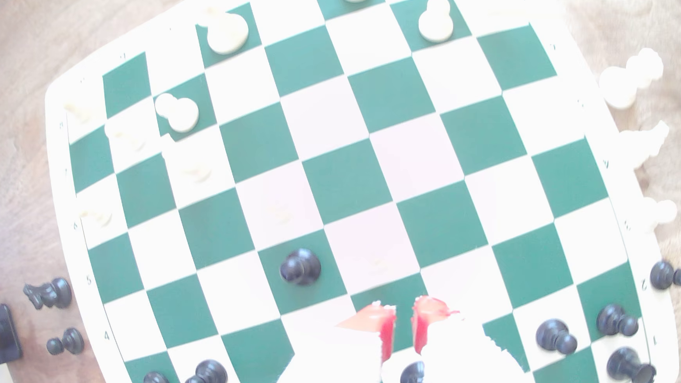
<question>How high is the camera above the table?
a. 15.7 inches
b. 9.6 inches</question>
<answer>b.</answer>
